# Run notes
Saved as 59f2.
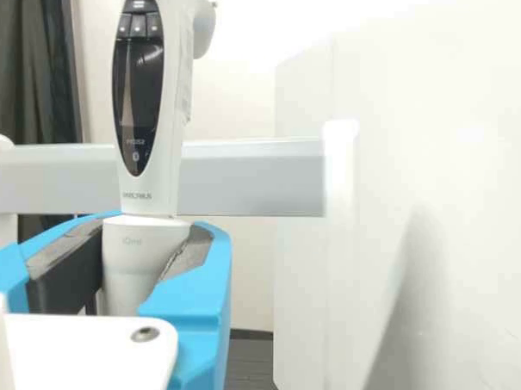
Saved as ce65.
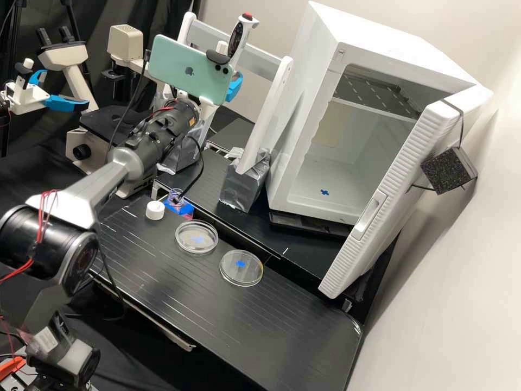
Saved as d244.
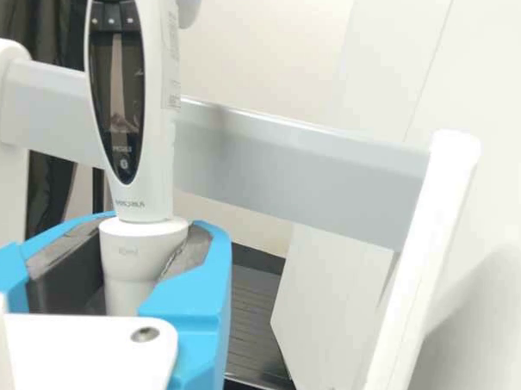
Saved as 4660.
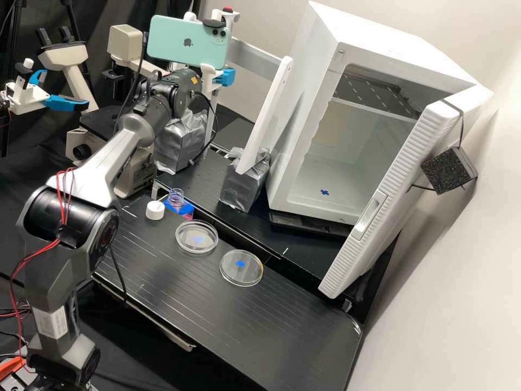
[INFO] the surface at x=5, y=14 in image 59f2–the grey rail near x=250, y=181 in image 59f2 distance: 116.6 centimeters
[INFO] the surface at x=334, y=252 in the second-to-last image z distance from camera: 39.1 centimeters
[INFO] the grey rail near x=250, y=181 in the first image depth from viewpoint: 24.1 centimeters
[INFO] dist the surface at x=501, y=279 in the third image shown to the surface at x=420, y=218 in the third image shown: 8.4 centimeters
